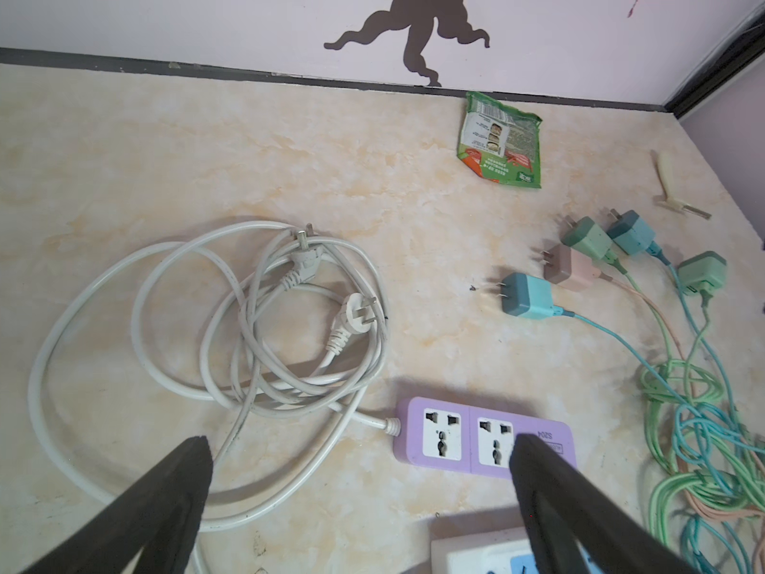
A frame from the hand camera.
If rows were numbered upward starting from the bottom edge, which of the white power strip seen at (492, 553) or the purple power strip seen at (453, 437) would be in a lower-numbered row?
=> the white power strip
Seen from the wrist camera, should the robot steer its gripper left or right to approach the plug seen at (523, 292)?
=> right
